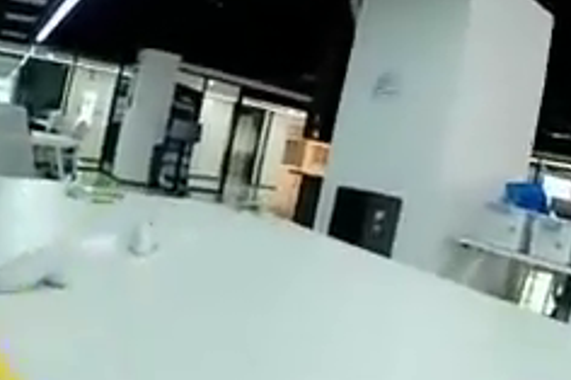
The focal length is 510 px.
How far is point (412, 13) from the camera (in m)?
3.16
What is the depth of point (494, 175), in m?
3.12
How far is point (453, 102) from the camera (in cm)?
282.4
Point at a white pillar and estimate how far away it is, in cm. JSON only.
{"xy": [448, 64], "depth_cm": 288.0}
